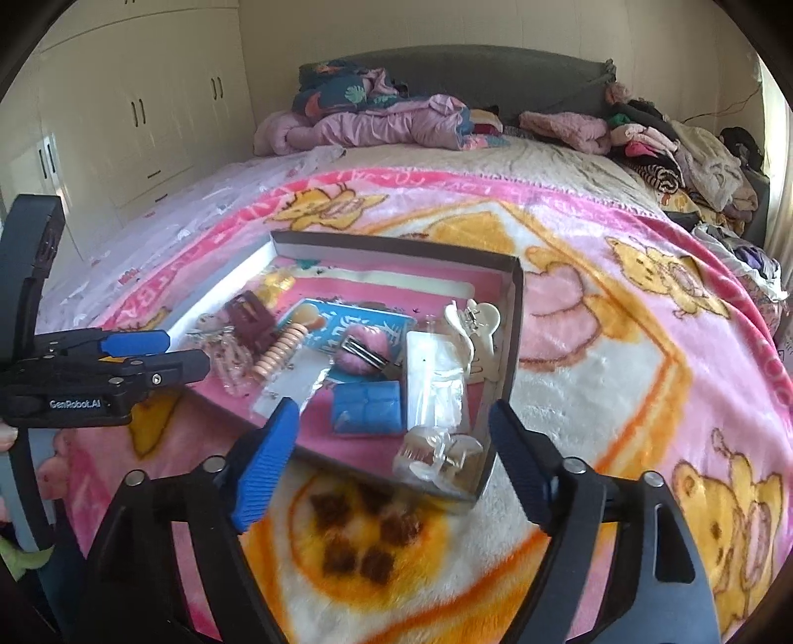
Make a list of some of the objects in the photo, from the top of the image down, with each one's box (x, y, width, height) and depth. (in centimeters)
- pink comforter: [254, 94, 213, 62]; 100.0 cm
- pink comforter: [519, 111, 93, 44]; 100.2 cm
- blue card: [284, 298, 132, 85]; 27.4 cm
- white hair claw clip: [444, 299, 57, 84]; 20.7 cm
- pink fluffy hair tie: [335, 324, 57, 52]; 21.1 cm
- white plastic packet: [404, 331, 66, 102]; 19.4 cm
- blue tissue pack: [331, 381, 74, 55]; 17.5 cm

